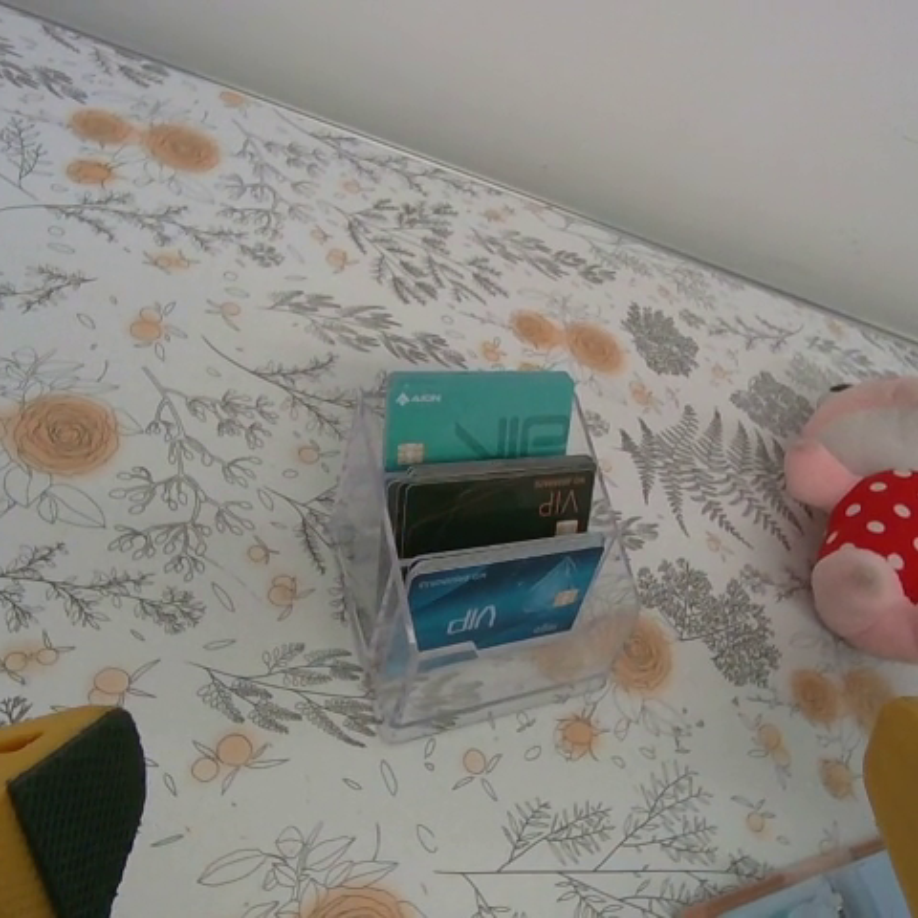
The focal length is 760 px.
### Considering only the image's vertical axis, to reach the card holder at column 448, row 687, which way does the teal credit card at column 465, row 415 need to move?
Down

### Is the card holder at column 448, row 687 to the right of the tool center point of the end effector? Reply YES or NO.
NO

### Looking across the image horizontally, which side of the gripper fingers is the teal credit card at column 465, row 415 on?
Left

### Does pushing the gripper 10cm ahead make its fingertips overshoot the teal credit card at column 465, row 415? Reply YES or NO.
NO

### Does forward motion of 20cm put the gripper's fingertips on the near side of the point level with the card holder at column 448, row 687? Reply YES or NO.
NO

